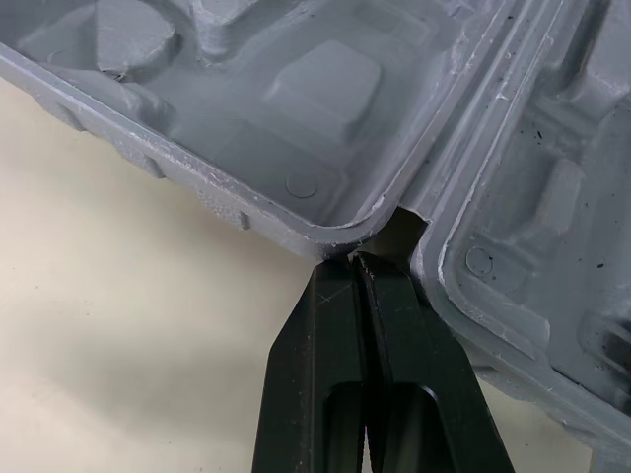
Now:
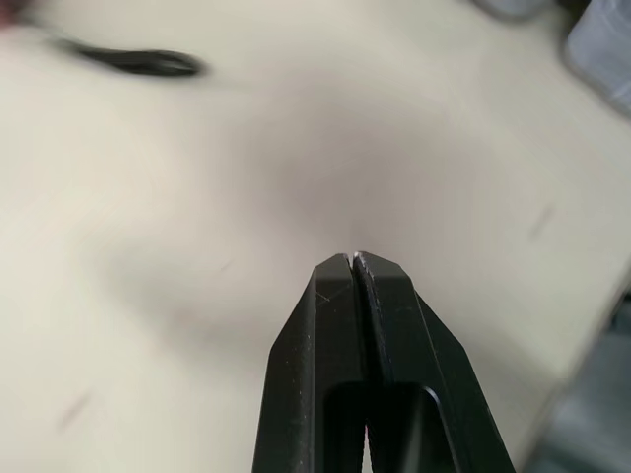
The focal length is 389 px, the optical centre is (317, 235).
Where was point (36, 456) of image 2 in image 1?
out of view
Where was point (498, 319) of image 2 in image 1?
out of view
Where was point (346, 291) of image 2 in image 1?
on the gripper
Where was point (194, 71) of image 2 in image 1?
out of view
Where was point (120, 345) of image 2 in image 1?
out of view
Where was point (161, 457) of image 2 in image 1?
out of view
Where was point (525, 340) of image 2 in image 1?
out of view
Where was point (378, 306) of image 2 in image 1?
on the gripper
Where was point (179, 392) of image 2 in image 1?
out of view
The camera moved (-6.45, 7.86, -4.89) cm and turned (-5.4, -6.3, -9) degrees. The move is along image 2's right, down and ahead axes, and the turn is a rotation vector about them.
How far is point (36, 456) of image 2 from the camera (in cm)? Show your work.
Match in image 1: out of view, so can't triangulate
Depth by eye ≈ 9.7 cm
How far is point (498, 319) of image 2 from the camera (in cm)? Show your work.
Match in image 1: out of view, so can't triangulate
Depth by eye ≈ 12.1 cm
